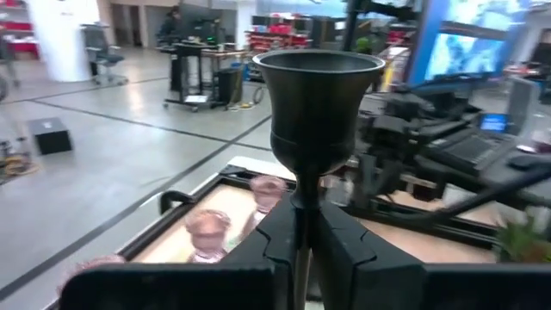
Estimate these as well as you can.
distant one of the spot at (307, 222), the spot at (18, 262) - The spot at (18, 262).
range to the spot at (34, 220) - 1423 mm.
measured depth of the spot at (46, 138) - 2049 mm.
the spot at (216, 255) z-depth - 312 mm.
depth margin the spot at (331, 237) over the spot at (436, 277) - 39 mm.
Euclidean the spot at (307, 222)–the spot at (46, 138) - 2621 mm.
